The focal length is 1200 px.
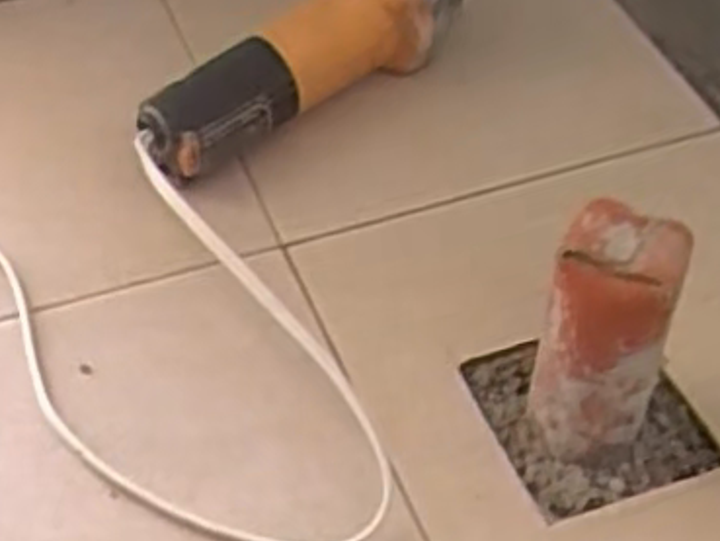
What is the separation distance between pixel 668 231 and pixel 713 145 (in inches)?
9.80

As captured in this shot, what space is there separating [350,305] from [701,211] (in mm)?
216

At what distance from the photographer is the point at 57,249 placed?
673 millimetres

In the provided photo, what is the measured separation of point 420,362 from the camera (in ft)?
2.086

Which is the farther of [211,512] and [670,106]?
[670,106]

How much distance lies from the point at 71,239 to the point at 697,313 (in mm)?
350

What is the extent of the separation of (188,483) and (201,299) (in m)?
0.119

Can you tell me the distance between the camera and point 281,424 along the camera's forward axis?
0.596 meters

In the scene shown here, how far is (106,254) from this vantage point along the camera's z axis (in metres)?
0.672

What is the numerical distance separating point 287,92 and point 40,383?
0.230m

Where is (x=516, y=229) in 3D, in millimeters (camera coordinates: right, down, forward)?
(90, -24, 700)

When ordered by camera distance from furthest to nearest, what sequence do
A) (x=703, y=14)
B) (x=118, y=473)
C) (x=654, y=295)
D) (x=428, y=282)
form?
(x=703, y=14)
(x=428, y=282)
(x=118, y=473)
(x=654, y=295)

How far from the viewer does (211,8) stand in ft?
2.892

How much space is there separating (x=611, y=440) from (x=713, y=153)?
24.4 cm

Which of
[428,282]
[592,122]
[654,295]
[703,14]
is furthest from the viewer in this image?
[703,14]

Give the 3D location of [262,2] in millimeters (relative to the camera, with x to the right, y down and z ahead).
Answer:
(-73, -200, 895)

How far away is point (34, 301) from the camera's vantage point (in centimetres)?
65.3

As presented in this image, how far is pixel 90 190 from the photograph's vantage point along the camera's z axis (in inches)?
27.54

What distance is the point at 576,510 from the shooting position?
586 mm

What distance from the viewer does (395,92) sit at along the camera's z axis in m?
0.764

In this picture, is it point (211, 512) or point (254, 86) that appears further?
point (254, 86)

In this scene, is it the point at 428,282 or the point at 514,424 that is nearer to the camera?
the point at 514,424

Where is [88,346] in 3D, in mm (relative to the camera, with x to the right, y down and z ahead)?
(-144, 41, 630)
